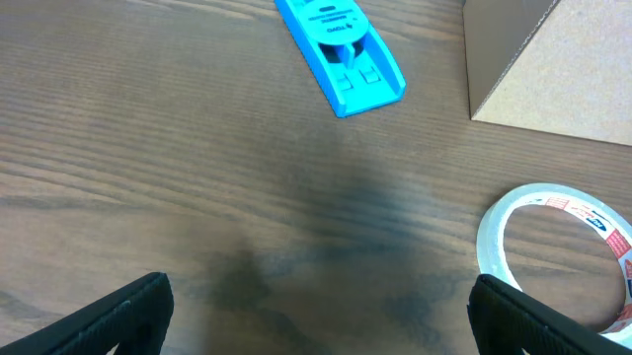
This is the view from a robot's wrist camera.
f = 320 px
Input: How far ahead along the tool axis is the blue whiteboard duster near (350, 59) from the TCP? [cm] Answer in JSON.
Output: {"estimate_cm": 17.7}
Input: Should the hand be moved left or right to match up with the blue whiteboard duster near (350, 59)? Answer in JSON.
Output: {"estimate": "right"}
